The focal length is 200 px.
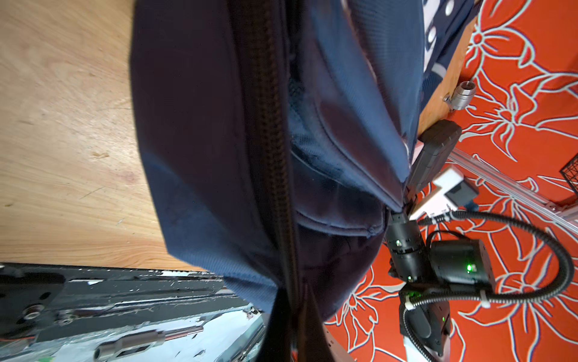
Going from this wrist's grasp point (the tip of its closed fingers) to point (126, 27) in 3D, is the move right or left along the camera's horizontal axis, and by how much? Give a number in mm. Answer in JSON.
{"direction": "left", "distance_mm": 117}

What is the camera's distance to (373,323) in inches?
29.73

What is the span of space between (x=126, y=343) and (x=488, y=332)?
93.9 centimetres

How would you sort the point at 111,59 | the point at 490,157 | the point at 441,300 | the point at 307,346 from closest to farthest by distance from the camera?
the point at 307,346 < the point at 111,59 < the point at 441,300 < the point at 490,157

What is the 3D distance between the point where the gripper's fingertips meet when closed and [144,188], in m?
0.202

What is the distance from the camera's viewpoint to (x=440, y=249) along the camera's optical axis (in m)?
0.299

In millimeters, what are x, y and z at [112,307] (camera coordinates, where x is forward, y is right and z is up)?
(284, -255, -175)

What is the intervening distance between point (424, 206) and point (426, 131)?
1.348ft

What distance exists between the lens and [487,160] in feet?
2.401

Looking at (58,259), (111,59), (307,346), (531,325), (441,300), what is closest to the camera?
(307,346)

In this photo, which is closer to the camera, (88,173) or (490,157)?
(88,173)

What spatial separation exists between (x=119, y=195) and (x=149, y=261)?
11.6 centimetres

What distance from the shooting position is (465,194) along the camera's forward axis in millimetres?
274

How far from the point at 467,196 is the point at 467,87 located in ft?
1.464

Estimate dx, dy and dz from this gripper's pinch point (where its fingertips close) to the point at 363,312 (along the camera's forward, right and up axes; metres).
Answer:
(0.687, 0.270, -0.446)

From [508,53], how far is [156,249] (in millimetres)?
774

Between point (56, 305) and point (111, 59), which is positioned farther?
point (56, 305)

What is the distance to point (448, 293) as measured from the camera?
28.9cm

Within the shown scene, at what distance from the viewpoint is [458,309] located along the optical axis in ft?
2.185

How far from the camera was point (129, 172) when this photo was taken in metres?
0.197

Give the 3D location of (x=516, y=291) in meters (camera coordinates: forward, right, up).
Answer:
(0.626, 0.692, -0.340)

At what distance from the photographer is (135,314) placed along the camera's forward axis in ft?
1.049

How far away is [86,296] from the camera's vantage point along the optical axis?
25.1 centimetres

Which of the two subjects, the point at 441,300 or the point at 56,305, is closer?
the point at 56,305

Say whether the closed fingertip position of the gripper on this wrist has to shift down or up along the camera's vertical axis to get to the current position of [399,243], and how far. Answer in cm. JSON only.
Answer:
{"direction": "down", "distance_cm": 5.2}

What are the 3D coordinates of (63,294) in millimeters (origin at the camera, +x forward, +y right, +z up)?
(230, -262, -128)

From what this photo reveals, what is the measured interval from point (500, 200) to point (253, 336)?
1.044 m
